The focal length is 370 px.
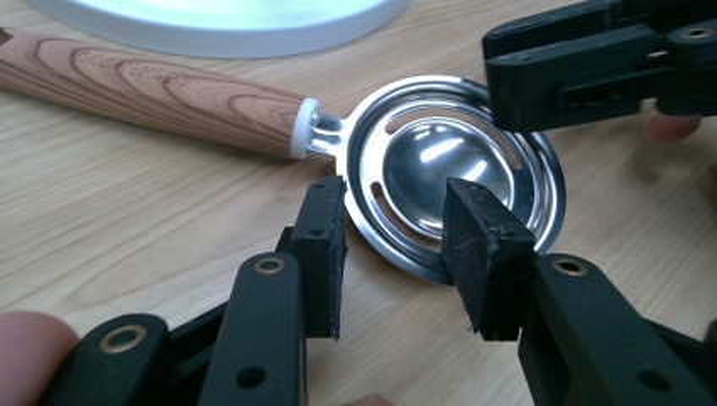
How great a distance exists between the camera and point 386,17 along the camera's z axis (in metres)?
0.166

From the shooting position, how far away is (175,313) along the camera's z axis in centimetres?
9.3

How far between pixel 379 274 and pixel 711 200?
0.144 meters

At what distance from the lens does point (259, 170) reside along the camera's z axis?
0.118 m

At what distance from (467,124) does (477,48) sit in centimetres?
7.6

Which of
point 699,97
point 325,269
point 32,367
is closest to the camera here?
point 32,367

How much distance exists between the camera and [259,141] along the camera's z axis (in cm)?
10.9

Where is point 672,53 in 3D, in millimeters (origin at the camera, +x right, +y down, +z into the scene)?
(76, -36, 88)

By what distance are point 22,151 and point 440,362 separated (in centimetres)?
13.4

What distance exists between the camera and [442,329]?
103 millimetres

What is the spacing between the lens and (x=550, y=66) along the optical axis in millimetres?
99

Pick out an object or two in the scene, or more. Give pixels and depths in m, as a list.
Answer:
- wooden handle (153, 90): 0.106 m

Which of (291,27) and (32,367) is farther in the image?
(291,27)

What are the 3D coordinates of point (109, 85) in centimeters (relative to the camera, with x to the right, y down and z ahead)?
(-7.3, -3.5, 10.7)

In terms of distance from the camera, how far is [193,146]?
0.388 ft

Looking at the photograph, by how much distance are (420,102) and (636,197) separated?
97mm

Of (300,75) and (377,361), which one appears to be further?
(300,75)

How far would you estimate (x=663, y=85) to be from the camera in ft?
0.303
